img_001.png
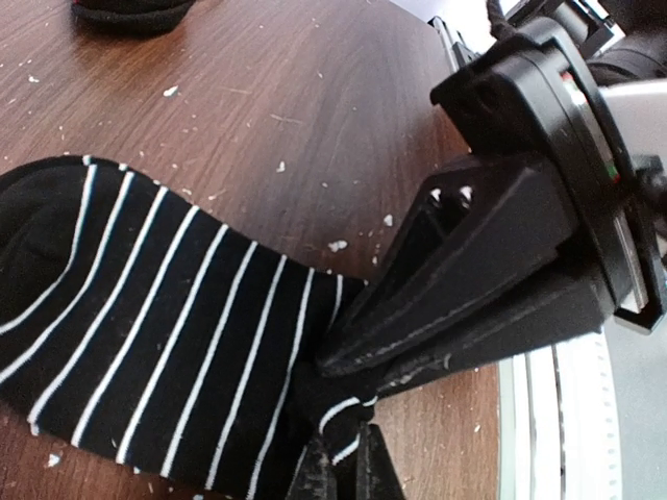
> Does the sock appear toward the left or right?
left
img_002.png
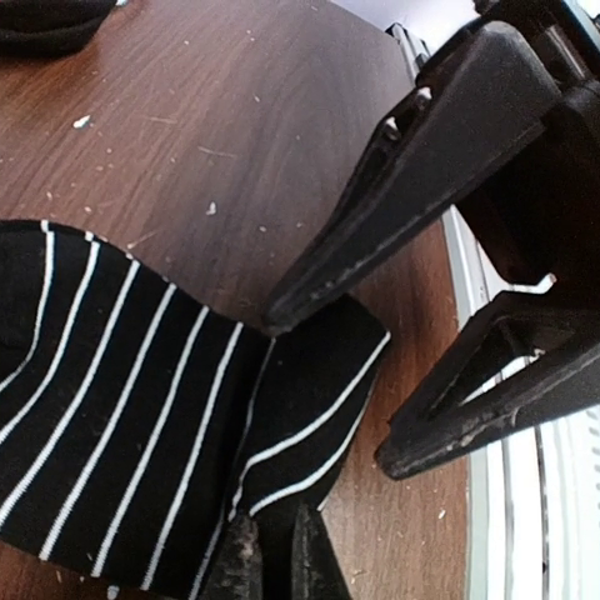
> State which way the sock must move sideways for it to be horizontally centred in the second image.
right
